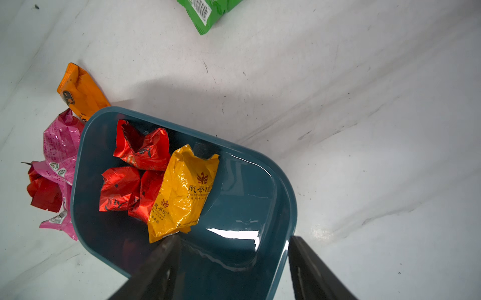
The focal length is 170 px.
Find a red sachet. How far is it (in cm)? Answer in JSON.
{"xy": [142, 150], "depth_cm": 19.1}
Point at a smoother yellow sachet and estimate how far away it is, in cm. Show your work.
Location: (191, 172)
Edges: (160, 190), (203, 205)
Apparent span = sqrt((203 - 160)**2 + (205 - 190)**2) = 46 px
True span ~ 5.1 cm
Depth = focal length * true span / apparent span = 170 * 5.1 / 46 = 18.8 cm
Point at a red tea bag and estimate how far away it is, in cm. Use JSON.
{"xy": [152, 177], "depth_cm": 21.8}
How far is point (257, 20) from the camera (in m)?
0.198
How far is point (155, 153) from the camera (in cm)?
19.6
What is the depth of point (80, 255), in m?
0.288
